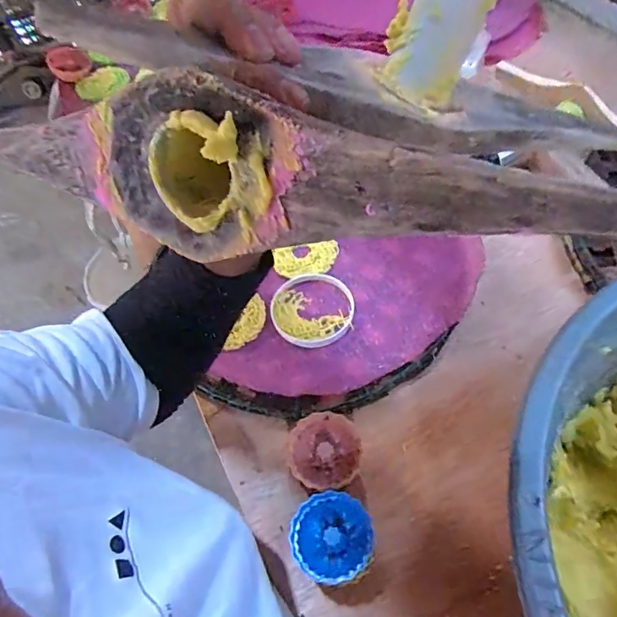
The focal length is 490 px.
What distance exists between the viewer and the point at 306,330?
0.519 metres

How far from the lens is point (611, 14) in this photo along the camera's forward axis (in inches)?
33.55

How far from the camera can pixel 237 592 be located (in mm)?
305

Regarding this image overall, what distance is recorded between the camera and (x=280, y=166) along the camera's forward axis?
0.174 meters

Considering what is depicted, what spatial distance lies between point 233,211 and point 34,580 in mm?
193

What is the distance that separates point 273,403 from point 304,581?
0.514 feet

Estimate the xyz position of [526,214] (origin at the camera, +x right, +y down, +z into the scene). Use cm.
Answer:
(6.6, -2.8, 14.8)

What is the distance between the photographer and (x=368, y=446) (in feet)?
1.491

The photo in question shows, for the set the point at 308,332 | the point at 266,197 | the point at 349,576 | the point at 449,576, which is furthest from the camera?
the point at 308,332

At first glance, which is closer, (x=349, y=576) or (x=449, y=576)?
(x=349, y=576)

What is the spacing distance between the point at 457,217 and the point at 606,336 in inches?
9.50

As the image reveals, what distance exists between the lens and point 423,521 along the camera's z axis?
42.2 centimetres

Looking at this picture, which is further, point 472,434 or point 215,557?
point 472,434

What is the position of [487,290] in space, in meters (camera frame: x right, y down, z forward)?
(0.192, -0.020, 0.529)

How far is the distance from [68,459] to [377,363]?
0.966 feet

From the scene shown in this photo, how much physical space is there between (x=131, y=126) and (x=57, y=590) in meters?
0.214

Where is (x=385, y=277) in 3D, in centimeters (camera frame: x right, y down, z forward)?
(8.6, -3.4, 54.8)

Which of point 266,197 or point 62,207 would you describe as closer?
point 266,197

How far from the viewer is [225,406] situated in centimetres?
49.0

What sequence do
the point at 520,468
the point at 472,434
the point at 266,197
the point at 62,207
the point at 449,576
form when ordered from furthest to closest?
1. the point at 62,207
2. the point at 472,434
3. the point at 449,576
4. the point at 520,468
5. the point at 266,197

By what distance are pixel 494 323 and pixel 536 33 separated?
1.738 feet

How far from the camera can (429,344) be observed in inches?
19.28

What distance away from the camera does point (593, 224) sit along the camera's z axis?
0.463ft
